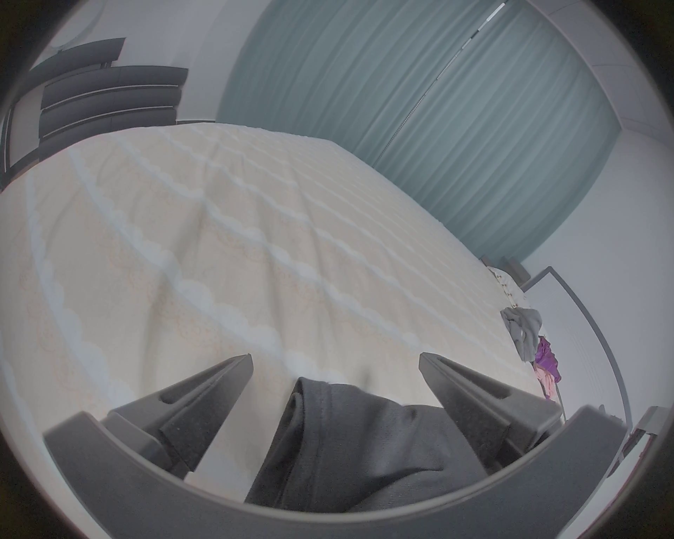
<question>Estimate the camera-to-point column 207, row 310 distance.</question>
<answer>around 9.9 cm</answer>
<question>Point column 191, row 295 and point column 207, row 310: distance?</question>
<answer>around 1.5 cm</answer>
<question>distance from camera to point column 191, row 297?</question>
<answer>around 9.7 cm</answer>
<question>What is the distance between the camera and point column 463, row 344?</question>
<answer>around 23.9 cm</answer>
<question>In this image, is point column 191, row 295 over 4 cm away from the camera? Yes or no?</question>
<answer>yes</answer>
